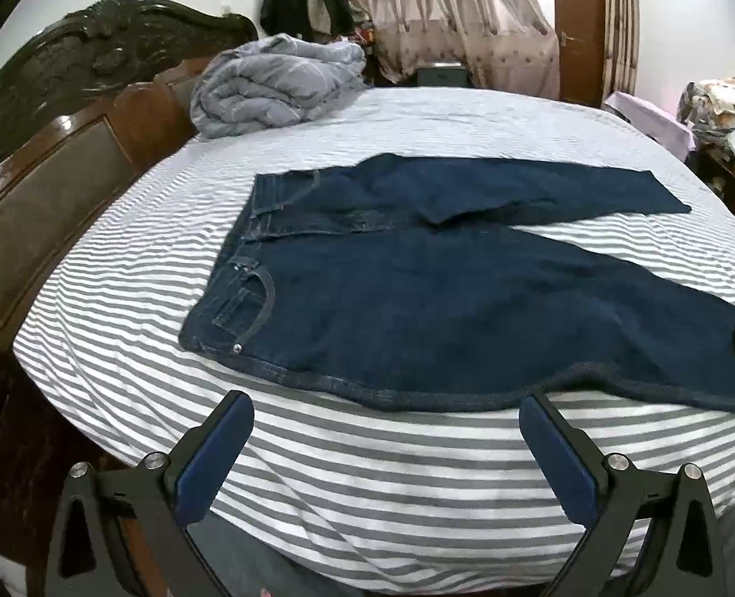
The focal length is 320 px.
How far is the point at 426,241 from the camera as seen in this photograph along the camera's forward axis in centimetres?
37.0

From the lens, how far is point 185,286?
15.35 inches

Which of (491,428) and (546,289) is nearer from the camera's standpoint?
(491,428)

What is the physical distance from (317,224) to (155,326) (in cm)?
25.7

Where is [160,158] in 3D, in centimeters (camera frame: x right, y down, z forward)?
(-77.0, -51.3, 90.4)

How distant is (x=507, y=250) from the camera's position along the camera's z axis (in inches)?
13.82

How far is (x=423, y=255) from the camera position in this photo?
0.354m

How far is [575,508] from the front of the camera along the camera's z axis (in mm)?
59

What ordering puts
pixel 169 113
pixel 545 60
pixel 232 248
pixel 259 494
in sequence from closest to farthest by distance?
1. pixel 259 494
2. pixel 232 248
3. pixel 169 113
4. pixel 545 60

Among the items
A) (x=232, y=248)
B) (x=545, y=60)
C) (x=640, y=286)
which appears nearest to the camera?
(x=640, y=286)

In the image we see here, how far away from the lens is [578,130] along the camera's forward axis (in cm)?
74.0

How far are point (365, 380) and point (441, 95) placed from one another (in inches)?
47.39

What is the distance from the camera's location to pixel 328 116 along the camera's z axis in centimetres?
89.8

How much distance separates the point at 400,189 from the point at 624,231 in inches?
14.27

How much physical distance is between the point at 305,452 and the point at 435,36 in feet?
11.851

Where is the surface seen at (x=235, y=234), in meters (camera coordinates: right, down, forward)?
(-0.195, -0.094, 0.435)

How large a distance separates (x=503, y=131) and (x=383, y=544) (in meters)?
0.863

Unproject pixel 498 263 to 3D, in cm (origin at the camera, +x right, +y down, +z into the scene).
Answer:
(14.7, -4.0, 33.6)

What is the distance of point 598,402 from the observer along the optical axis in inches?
8.66

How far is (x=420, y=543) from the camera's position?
18.0 centimetres

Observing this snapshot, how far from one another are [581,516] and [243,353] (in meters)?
0.280

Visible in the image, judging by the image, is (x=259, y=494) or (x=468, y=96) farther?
(x=468, y=96)

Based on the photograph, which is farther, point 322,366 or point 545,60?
point 545,60
